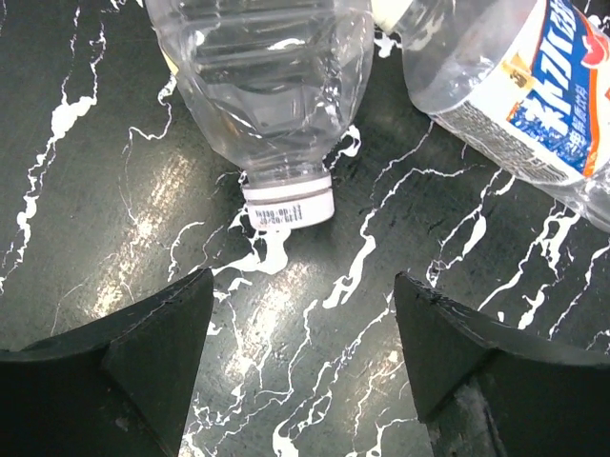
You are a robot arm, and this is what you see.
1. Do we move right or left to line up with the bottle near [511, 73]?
right
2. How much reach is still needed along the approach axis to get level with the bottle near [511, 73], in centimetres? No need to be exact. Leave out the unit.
7
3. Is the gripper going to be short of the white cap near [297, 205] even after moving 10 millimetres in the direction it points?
yes
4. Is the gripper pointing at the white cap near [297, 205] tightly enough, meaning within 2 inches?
yes
